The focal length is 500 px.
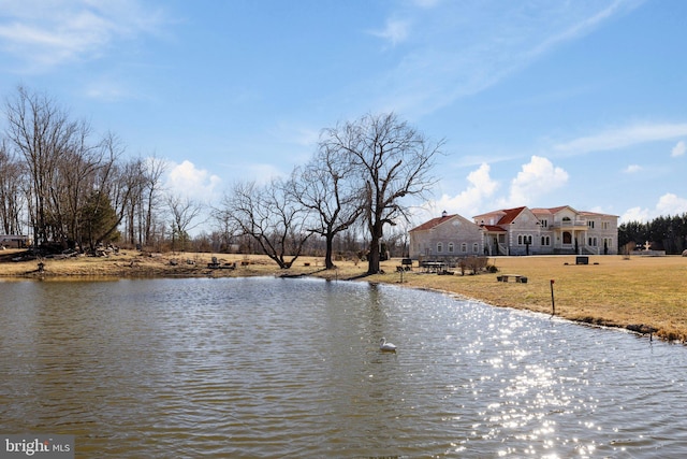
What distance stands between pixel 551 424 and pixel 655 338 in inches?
321

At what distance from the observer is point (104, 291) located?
93.7ft

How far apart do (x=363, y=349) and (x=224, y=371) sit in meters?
3.73

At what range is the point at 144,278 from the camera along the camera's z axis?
4134cm

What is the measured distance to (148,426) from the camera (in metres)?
7.34

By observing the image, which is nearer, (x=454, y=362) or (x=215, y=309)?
(x=454, y=362)

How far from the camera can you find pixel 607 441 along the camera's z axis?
22.6 feet

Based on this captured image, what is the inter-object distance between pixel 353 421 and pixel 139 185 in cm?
6101

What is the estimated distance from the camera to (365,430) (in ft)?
23.9

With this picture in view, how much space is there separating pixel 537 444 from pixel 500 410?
1.38m

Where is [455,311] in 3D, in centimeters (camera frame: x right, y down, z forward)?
(447, 325, 1992)

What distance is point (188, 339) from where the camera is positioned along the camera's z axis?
14.0 metres

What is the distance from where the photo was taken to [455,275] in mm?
37281

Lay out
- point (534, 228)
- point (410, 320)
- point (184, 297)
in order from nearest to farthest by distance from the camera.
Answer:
point (410, 320) → point (184, 297) → point (534, 228)

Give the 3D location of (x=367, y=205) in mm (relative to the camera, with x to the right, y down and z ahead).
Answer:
(1966, -1922, 40656)

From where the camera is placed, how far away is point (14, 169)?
58.4 metres

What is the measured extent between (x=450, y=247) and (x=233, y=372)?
61.5 metres

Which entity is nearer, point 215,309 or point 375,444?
point 375,444

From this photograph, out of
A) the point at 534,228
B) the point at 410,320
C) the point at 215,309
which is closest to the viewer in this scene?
the point at 410,320

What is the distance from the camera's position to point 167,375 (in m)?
10.1

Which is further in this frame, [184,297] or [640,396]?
[184,297]

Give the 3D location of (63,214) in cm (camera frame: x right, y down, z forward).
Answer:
(-2867, -154, 5122)

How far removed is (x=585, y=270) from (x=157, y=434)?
114ft
